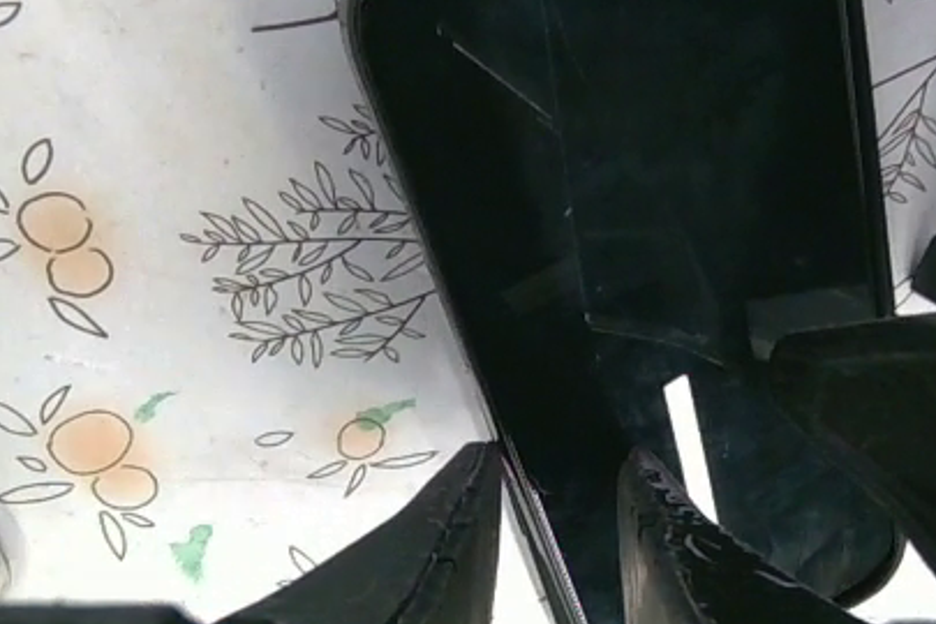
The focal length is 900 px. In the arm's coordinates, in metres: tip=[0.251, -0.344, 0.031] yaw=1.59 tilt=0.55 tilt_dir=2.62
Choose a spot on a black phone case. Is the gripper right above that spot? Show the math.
Black phone case: at (546, 553)
Where the gripper would land: (554, 462)
Gap right in the picture ≈ 0.000 m
Gap up in the picture ≈ -0.020 m
Picture right, in the arm's axes = (cos(yaw), sin(yaw)) = (cos(1.59), sin(1.59)) = (-0.019, 1.000)
Picture up, in the arm's axes = (-sin(yaw), cos(yaw)) = (-1.000, -0.019)
Move = gap right × picture right + gap up × picture up = 0.000 × (-0.019, 1.000) + (-0.020) × (-1.000, -0.019) = (0.020, 0.000) m
Goal = tip + move = (0.251, -0.344) + (0.020, 0.000) = (0.271, -0.344) m
Length of the move = √(0.020² + 0.000²) = 0.02000 m
Lined up (within 0.02 m)? 0.02000 ≥ 0.02, so no
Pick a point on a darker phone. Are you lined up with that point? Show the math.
Darker phone: at (613, 56)
Where the gripper would land: (554, 462)
Gap right in the picture ≈ 0.006 m
Gap up in the picture ≈ 0.065 m
Picture right, in the arm's axes = (cos(yaw), sin(yaw)) = (cos(1.59), sin(1.59)) = (-0.019, 1.000)
Picture up, in the arm's axes = (-sin(yaw), cos(yaw)) = (-1.000, -0.019)
Move = gap right × picture right + gap up × picture up = 0.006 × (-0.019, 1.000) + 0.065 × (-1.000, -0.019) = (-0.065, 0.005) m
Goal = tip + move = (0.251, -0.344) + (-0.065, 0.005) = (0.186, -0.339) m
Length of the move = √((-0.065)² + 0.005²) = 0.065 m
Lined up (within 0.02 m)? 0.065 ≥ 0.02, so no
